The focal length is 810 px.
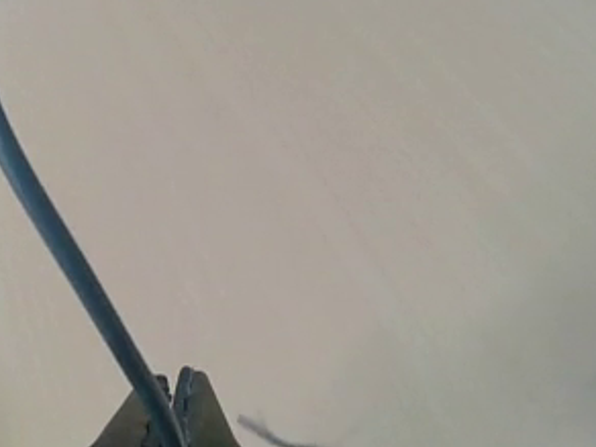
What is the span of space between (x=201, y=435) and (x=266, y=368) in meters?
0.174

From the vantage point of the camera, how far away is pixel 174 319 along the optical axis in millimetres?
318

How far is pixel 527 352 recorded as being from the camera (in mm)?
220

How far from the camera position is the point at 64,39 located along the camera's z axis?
0.430m

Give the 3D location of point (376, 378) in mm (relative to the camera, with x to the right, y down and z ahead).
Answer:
(24, 48, 249)

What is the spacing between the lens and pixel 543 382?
215mm

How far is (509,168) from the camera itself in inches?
9.31

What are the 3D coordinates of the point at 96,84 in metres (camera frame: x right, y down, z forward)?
(-0.100, -0.068, 0.397)

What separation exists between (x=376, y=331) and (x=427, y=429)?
0.114 feet

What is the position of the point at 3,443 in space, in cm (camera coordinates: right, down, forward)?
(-14.8, 11.0, 38.4)

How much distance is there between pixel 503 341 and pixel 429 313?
2.5 cm

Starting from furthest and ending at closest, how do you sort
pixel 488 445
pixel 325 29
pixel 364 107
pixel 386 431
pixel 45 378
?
pixel 45 378
pixel 325 29
pixel 364 107
pixel 386 431
pixel 488 445

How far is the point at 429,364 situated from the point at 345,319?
0.035 metres

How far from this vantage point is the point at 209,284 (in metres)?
0.308

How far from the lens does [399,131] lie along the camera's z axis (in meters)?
0.265

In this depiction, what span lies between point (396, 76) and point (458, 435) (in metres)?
0.116

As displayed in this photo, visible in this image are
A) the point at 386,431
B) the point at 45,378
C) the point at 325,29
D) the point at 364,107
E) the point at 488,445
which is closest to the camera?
the point at 488,445

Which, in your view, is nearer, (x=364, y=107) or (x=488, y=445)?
(x=488, y=445)

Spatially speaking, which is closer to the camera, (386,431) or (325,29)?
(386,431)

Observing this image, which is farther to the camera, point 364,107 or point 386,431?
point 364,107

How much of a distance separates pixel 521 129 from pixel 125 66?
211 mm

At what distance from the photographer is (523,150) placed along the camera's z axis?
235mm

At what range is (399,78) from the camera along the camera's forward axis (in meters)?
0.270
